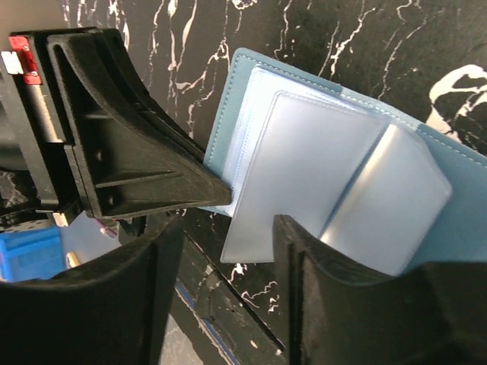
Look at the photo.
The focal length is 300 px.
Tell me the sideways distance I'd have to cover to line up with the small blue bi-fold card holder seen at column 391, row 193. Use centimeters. Right 7 centimeters.
